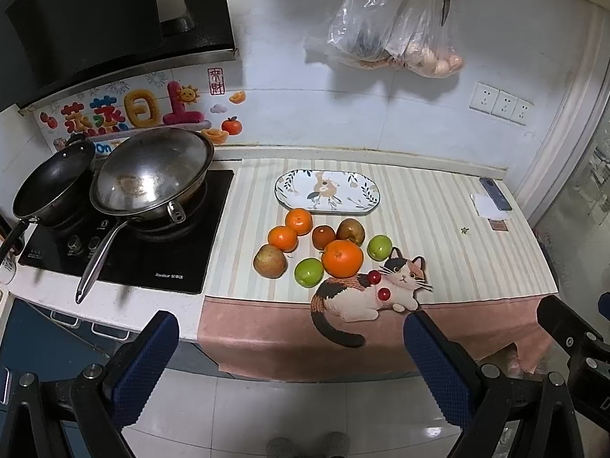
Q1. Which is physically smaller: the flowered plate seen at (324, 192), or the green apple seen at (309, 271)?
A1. the green apple

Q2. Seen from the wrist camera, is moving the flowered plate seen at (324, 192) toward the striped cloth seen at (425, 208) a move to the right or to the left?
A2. right

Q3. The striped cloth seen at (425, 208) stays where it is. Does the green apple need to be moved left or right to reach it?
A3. right

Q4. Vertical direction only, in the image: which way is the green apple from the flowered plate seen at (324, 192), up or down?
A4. down

